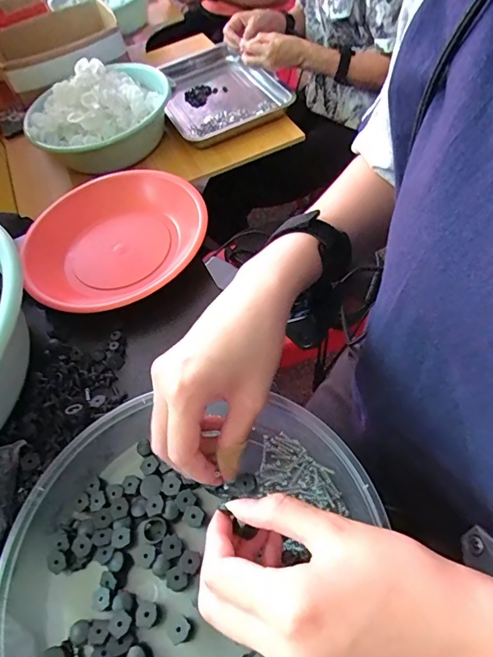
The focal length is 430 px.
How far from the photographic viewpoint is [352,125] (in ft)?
3.537

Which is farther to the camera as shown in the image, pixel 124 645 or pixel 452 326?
pixel 124 645

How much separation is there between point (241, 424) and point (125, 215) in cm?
32.7

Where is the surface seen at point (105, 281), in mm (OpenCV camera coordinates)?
(-145, -48, 437)

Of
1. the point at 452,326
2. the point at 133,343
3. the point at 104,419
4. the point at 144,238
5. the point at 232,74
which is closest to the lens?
the point at 452,326

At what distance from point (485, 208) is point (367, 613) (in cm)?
17.6

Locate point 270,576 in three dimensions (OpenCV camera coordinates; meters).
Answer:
(0.011, 0.110, 0.188)

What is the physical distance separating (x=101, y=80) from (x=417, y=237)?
0.917m

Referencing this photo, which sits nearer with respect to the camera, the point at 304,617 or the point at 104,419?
the point at 304,617

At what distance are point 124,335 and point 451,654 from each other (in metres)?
0.329

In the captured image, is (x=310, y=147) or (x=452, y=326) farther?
(x=310, y=147)

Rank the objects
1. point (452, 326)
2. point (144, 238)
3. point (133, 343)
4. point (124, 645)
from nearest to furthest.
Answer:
point (452, 326), point (124, 645), point (133, 343), point (144, 238)

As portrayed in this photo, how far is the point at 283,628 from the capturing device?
0.173 meters

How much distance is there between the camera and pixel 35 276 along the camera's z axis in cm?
42.7

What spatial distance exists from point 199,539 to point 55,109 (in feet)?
3.039

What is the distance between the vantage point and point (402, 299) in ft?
0.754

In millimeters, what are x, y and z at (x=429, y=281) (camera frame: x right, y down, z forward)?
(90, -23, 209)

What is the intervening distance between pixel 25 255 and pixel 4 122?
1018 millimetres

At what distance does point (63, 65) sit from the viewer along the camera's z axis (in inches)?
40.32

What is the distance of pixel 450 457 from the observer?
0.281m

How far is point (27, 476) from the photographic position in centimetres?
32.7

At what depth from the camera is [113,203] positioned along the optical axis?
49.7cm

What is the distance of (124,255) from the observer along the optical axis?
459mm
